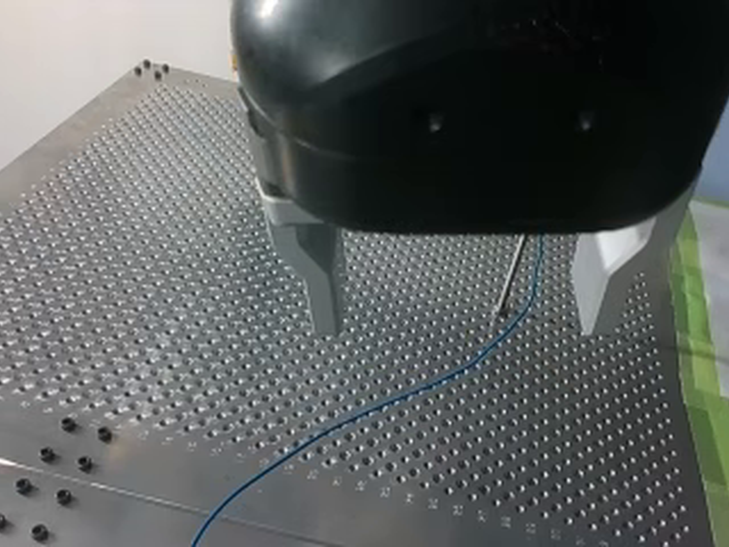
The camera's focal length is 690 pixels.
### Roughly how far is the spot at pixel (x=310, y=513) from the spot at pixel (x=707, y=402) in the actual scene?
Approx. 0.418 m

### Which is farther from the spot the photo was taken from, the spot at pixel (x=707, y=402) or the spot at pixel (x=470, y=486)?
The spot at pixel (x=707, y=402)

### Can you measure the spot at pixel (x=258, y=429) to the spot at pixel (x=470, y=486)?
Approx. 0.183 m

